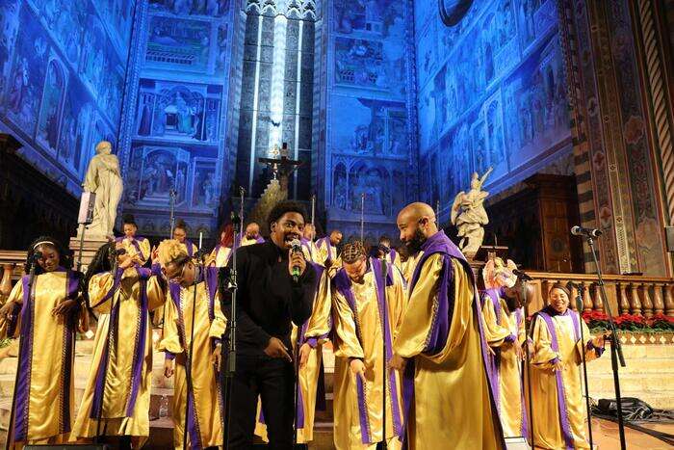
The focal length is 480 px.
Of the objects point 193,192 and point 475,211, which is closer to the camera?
point 475,211

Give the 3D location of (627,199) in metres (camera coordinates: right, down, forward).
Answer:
(5.35, -0.46, 8.84)

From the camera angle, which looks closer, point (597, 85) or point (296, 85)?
point (597, 85)

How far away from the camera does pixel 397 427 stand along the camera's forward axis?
389 cm

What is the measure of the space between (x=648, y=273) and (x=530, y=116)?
497 centimetres

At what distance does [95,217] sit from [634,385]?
8986mm

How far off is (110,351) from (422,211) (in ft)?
9.30

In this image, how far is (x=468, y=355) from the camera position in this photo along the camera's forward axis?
8.38ft

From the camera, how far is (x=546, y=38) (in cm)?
1121

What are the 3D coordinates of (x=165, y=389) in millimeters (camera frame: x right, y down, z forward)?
(-1763, 1689, 4918)

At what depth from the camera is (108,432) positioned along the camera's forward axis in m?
3.81

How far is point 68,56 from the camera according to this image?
12227 millimetres

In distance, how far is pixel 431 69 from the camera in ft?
58.0

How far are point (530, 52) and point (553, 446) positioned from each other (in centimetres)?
1019

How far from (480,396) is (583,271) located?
27.5 ft

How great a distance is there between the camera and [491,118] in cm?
1343

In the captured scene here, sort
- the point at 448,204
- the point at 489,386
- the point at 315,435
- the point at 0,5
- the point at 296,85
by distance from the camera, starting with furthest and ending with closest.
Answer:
the point at 296,85 > the point at 448,204 > the point at 0,5 > the point at 315,435 > the point at 489,386

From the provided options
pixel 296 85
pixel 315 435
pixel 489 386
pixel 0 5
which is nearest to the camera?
pixel 489 386

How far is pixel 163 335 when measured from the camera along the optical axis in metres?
3.90

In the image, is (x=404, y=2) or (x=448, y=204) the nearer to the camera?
(x=448, y=204)

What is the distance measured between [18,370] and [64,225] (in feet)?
30.6

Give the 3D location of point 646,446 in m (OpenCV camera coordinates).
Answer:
(2.63, 1.88, 4.07)

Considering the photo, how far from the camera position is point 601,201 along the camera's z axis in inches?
361
